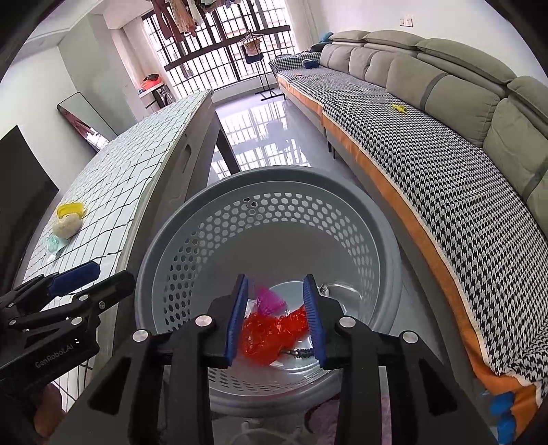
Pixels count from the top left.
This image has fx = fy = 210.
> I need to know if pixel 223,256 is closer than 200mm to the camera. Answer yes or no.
No
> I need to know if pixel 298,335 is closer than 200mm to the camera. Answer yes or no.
No
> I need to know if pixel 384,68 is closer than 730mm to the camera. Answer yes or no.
No
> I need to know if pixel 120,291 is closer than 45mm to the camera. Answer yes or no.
No
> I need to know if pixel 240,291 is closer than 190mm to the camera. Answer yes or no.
Yes
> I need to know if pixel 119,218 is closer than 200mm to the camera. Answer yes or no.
No
